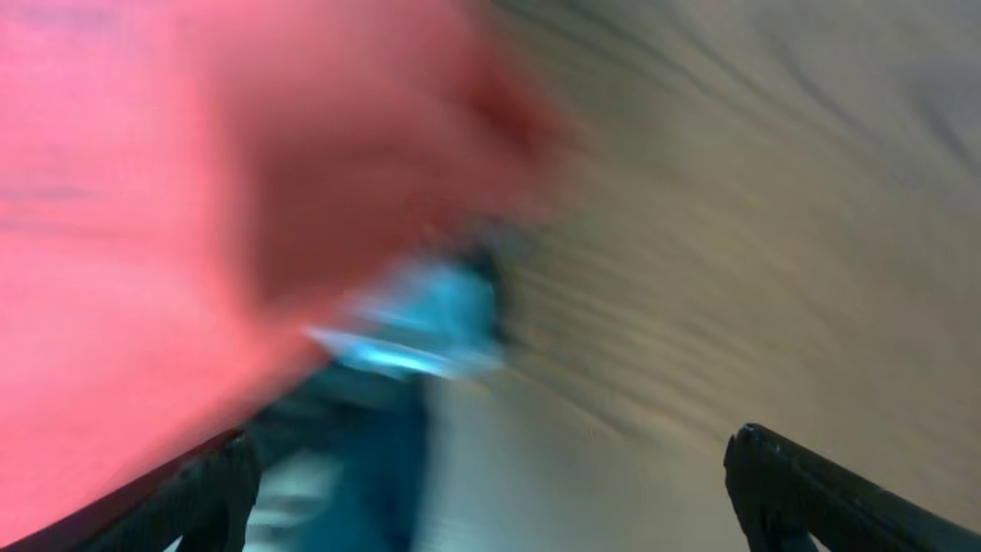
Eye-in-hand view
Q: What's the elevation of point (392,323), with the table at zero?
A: 7.1 cm
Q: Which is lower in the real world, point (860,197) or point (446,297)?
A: point (860,197)
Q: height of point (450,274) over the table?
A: 5.8 cm
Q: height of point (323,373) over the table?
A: 7.9 cm
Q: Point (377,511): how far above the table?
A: 3.7 cm
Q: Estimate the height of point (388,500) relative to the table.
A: 3.6 cm
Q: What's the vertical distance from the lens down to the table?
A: 26.7 cm
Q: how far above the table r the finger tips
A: 17.4 cm
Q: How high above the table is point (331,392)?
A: 7.4 cm
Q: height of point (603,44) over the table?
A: 0.0 cm
